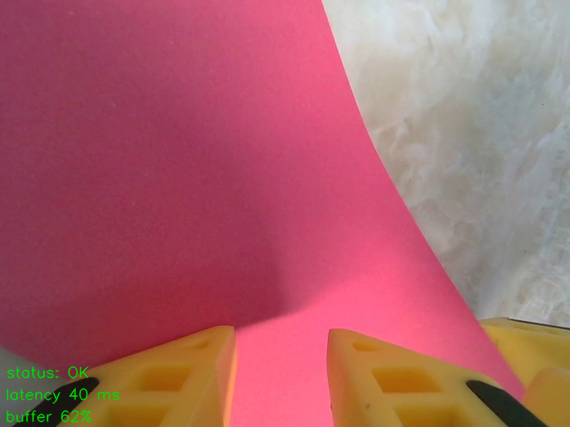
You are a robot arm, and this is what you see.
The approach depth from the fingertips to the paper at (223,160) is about 8 millimetres.
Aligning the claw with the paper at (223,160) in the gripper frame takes 14 millimetres left and 48 millimetres up.
